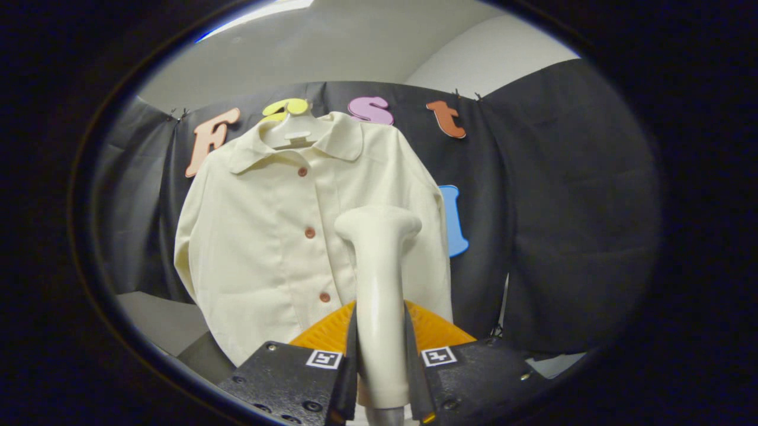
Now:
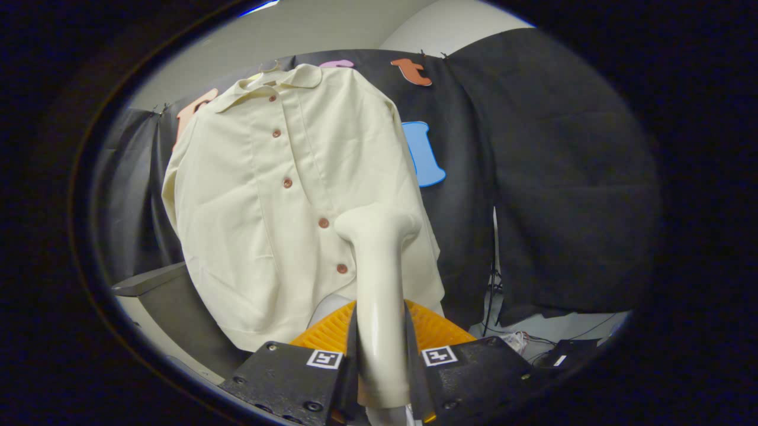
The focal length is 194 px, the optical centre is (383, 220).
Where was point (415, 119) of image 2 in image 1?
[446, 182]
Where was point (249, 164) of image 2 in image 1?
[277, 265]
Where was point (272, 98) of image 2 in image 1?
[302, 171]
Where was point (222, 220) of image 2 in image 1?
[250, 318]
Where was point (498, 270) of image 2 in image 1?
[501, 324]
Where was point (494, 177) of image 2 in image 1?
[513, 243]
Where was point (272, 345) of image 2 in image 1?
on the gripper
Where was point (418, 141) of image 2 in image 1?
[448, 208]
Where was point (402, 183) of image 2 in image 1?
[441, 296]
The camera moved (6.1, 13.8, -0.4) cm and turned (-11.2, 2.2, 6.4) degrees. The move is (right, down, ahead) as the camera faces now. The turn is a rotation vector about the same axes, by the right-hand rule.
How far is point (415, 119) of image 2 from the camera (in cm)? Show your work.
Match in image 1: (446, 182)
Lens distortion: too large to triangulate
Estimated depth ≈ 71.8 cm
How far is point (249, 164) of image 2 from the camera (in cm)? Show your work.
Match in image 1: (277, 265)
Lens distortion: too large to triangulate
Estimated depth ≈ 23.5 cm
